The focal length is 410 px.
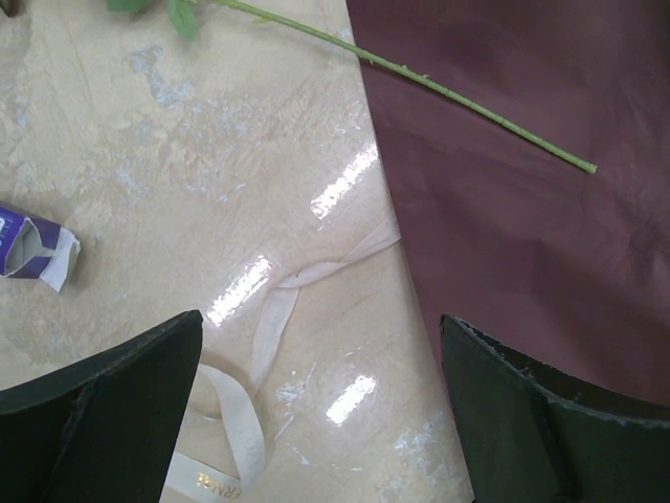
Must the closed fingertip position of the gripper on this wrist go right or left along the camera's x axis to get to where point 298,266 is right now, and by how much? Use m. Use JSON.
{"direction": "left", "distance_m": 0.027}

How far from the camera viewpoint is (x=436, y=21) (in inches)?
13.43

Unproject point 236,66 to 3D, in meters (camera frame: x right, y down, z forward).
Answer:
(-0.088, -0.157, 0.338)

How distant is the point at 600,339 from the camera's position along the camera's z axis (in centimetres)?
33.5

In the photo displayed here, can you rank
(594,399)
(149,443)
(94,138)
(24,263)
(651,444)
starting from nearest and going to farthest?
(651,444) → (594,399) → (149,443) → (24,263) → (94,138)

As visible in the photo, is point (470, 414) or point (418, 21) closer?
point (470, 414)

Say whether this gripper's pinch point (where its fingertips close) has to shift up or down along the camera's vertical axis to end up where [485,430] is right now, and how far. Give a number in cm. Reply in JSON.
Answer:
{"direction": "down", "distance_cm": 2.0}

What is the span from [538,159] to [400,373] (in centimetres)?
21.4

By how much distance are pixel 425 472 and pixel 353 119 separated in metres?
0.30

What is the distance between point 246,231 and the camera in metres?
0.34

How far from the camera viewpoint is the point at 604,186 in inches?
13.53

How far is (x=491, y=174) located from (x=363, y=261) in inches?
5.10

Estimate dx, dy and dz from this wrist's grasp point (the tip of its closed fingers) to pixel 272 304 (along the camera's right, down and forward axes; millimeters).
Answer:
(-49, 16, 189)

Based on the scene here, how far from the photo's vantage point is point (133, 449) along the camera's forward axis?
0.10 m

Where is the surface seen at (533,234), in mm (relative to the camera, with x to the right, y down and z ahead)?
(161, -17, 340)

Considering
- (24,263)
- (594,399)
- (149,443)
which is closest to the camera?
(594,399)

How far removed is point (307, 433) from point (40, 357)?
229 mm

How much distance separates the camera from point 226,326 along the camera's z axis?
337 mm

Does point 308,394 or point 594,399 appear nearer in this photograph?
point 594,399

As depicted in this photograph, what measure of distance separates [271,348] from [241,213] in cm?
11.4

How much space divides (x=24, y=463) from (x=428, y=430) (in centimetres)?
32.3

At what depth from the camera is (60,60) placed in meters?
0.34

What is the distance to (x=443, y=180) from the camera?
0.34 m

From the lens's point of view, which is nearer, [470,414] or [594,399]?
[594,399]

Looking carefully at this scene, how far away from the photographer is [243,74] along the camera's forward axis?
1.110ft

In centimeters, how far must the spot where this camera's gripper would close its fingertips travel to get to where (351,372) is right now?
20.5

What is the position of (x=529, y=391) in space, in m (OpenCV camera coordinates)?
(0.037, 0.027, 0.080)
